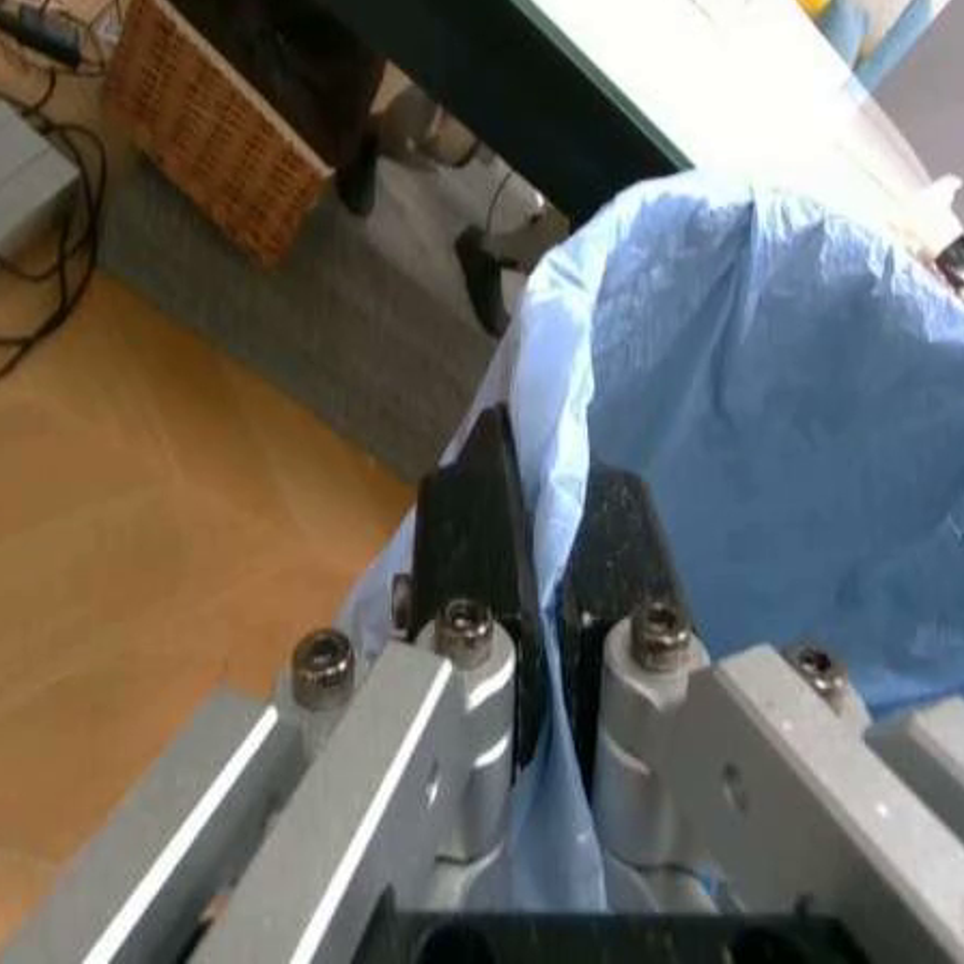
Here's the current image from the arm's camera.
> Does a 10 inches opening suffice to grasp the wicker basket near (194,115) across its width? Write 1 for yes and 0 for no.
1
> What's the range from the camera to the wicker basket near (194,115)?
92 centimeters
